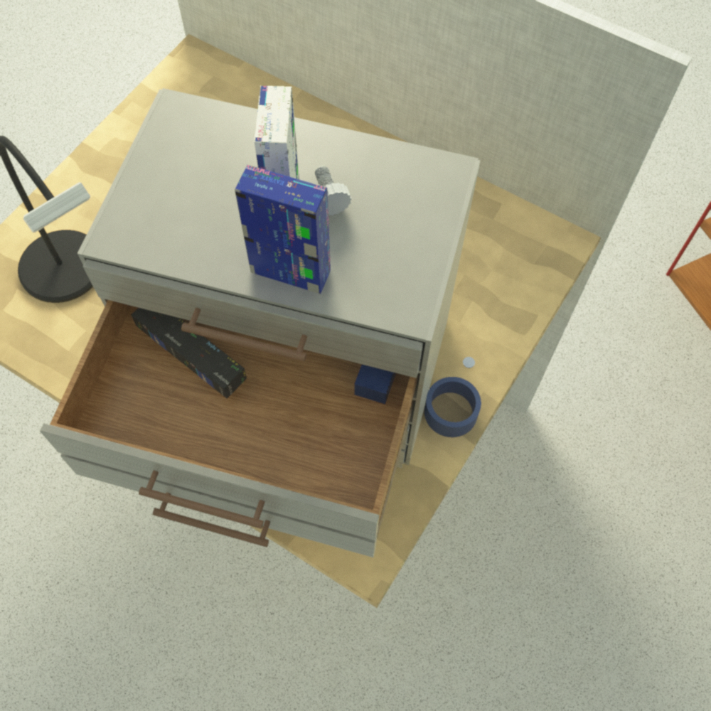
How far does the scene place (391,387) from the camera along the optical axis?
1.247 m

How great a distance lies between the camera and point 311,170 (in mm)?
1195

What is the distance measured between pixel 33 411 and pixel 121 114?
1024 mm

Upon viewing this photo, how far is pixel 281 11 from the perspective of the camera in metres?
1.703

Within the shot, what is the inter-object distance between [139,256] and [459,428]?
0.627 metres

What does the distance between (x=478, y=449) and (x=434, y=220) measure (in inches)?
54.15

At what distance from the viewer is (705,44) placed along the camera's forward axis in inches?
123.17

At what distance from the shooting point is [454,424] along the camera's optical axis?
4.836 ft

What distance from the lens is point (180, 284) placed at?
1123mm

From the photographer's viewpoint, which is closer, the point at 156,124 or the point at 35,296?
the point at 156,124

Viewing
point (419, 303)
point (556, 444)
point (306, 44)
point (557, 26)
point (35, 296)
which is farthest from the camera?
point (556, 444)

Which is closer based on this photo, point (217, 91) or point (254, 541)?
point (254, 541)

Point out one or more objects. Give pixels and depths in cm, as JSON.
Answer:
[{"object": "bolt", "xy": [335, 191], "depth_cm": 112.1}]

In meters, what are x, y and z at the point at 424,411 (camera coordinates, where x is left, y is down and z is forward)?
(-0.121, 0.097, 1.522)

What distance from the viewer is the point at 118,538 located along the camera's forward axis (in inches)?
91.44

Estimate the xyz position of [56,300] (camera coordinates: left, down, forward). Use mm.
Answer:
(554, -102, 1618)

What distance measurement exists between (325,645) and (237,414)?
3.860 ft

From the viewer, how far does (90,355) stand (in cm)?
120.4
